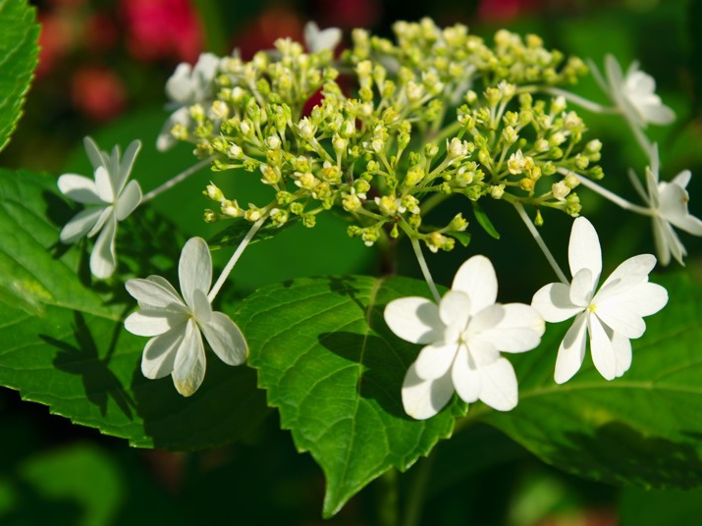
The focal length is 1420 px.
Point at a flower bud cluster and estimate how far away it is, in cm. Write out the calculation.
Position in the image: (396, 131)
Opposite edges: (176, 136), (582, 125)
Size in pixels = √((582 - 176)² + (136 - 125)²) = 406 px
Real size ≈ 9.3 cm
Distance = focal length · real size / size in pixels = 1420 · 9.3 / 406 = 32.5 cm
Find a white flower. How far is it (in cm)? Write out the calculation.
Position in the image: (600, 305)
Opposite edges: (591, 225), (598, 370)
Size in pixels = √((598 - 591)² + (370 - 225)²) = 145 px
Real size ≈ 3.1 cm
Distance = focal length · real size / size in pixels = 1420 · 3.1 / 145 = 30.4 cm
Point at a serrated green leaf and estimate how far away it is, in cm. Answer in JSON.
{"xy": [674, 394], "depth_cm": 33.7}
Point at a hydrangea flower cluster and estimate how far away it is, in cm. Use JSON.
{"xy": [393, 184], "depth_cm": 30.4}
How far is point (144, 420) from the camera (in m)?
0.320
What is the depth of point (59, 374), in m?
0.318
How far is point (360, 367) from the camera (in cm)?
30.2
